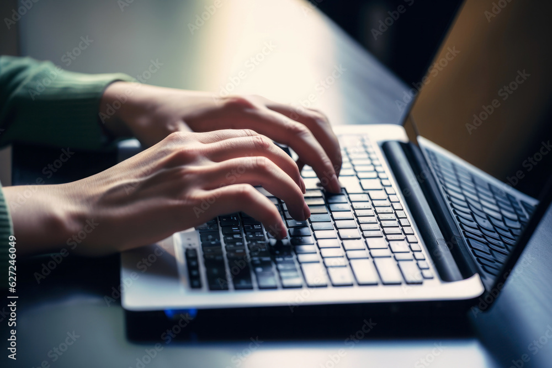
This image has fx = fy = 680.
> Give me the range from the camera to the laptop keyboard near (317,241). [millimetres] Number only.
460
